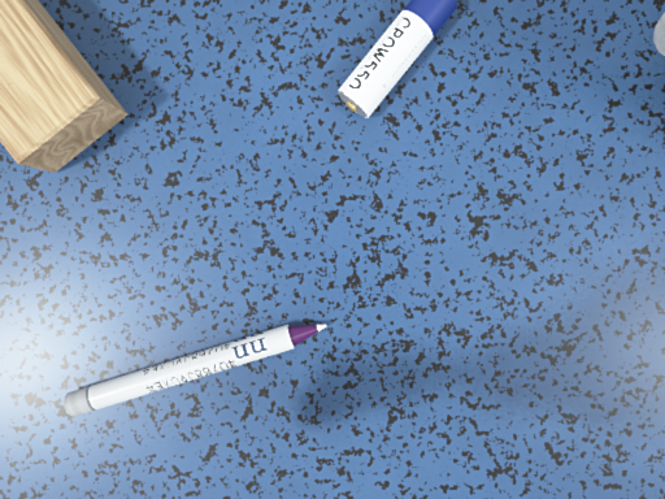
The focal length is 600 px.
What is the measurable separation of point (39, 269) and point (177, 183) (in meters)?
0.060

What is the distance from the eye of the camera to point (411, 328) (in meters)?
0.222

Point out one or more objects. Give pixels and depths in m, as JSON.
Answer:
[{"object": "battery", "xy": [394, 53], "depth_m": 0.206}, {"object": "pen", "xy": [187, 368], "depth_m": 0.214}, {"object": "block", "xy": [47, 91], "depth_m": 0.194}]

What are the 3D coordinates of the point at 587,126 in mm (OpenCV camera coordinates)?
(93, -45, 220)

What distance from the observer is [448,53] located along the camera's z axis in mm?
220

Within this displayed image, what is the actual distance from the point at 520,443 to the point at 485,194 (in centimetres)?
9.3

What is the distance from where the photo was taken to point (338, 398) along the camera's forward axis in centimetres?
22.3

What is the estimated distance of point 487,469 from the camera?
22.2 cm

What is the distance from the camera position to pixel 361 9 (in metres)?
0.220

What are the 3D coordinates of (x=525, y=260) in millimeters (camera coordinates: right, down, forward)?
(71, 4, 221)

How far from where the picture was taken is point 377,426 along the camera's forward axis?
22.3cm

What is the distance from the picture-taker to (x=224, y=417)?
0.732ft

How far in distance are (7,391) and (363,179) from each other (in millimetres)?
153

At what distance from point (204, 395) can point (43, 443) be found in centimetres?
6.3

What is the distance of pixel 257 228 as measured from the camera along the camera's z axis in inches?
8.73
